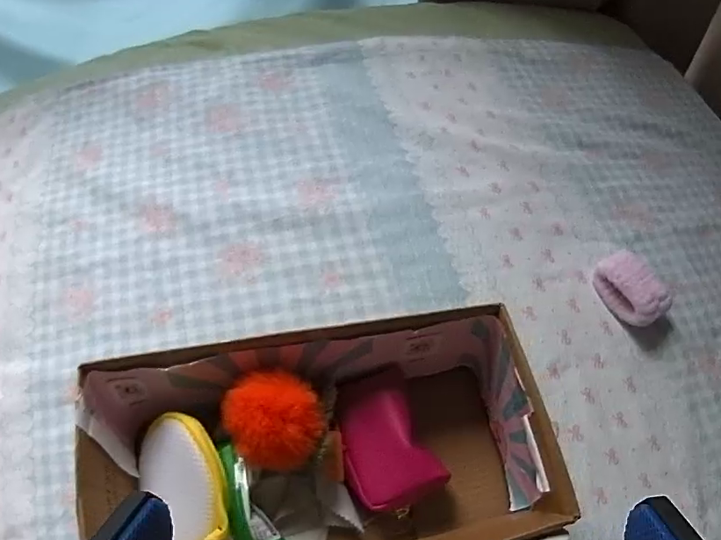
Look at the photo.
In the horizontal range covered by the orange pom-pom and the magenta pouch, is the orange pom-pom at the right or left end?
left

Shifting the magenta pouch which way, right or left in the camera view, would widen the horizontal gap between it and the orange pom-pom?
right

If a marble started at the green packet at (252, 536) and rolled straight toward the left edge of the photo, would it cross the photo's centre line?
no

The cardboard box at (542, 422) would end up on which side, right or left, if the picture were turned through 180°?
left

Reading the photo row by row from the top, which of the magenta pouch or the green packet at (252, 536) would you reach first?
the magenta pouch

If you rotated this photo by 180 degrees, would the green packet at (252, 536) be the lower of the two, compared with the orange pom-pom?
no

